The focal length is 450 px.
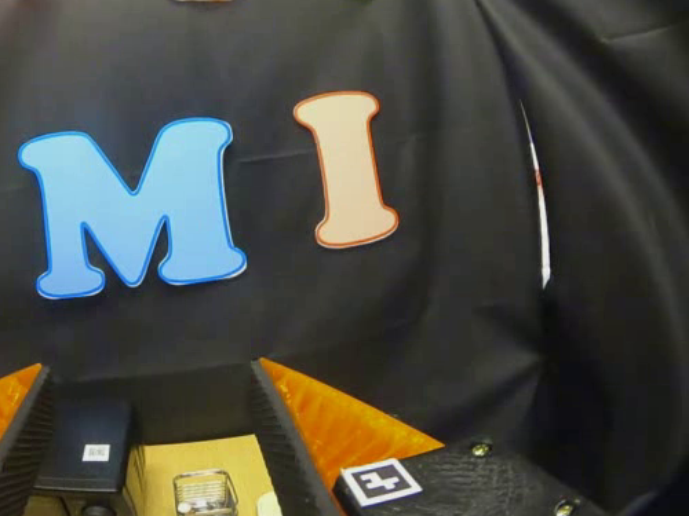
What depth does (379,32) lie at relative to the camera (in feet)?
2.657

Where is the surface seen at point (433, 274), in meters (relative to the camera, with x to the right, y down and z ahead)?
(0.182, 0.041, 0.883)

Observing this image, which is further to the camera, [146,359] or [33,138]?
[146,359]

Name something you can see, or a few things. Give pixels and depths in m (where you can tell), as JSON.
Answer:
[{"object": "small clear container", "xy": [206, 504]}, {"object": "oven", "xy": [87, 485], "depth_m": 0.352}]

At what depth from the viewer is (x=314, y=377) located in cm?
80.6

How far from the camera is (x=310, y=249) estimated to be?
775 millimetres

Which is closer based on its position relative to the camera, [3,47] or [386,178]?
[3,47]

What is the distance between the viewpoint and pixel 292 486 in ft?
0.307

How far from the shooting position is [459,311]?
90.1cm

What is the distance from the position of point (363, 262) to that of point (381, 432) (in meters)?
0.709

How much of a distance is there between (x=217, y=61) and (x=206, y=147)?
18.1 centimetres

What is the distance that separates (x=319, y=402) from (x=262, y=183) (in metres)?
0.642

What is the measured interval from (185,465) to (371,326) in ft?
1.403

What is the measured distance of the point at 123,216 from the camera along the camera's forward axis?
2.065 ft

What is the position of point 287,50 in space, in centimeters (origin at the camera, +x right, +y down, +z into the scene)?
(-7.8, -42.3, 72.7)

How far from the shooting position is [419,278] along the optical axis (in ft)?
2.867

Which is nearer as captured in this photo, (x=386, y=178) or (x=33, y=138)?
(x=33, y=138)

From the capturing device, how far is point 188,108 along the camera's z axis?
0.657m
